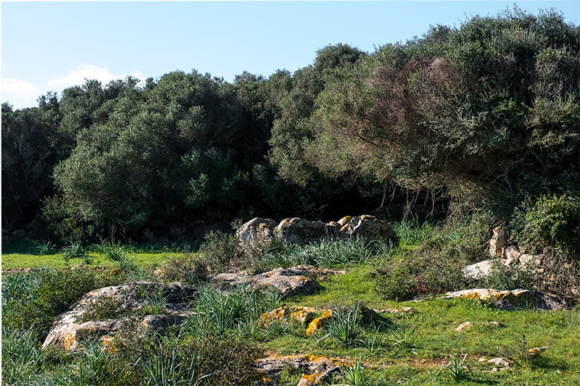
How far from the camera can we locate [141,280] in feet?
36.1

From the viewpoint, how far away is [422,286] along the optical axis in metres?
10.6

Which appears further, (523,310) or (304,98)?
(304,98)

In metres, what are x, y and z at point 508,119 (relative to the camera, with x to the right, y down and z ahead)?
(4.85, -1.62, 11.75)

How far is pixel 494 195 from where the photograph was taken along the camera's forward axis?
12844 mm

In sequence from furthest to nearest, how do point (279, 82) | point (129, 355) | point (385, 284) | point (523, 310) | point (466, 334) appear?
point (279, 82), point (385, 284), point (523, 310), point (466, 334), point (129, 355)

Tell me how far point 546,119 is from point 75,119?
25.8 meters

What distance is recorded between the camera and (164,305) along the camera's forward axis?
30.5ft

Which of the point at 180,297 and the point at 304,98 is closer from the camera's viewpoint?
the point at 180,297

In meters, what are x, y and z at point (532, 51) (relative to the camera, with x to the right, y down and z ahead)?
(5.77, -3.36, 12.60)

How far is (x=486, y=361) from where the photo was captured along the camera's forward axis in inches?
245

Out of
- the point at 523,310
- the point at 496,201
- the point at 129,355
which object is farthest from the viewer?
the point at 496,201

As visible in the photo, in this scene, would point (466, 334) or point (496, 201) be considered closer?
point (466, 334)

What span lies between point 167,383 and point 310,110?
861 inches

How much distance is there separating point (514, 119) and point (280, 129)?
50.9 feet

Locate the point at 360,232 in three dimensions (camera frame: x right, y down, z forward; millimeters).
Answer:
(2189, 1212, 16406)

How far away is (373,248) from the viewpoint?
50.4 feet

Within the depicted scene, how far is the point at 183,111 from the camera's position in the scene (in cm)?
2666

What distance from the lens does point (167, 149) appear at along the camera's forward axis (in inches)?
985

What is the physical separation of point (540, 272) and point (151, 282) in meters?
7.68

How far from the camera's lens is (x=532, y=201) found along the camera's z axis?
11570 mm

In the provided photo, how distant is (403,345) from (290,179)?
60.4 ft

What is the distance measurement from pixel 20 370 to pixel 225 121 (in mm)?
21976
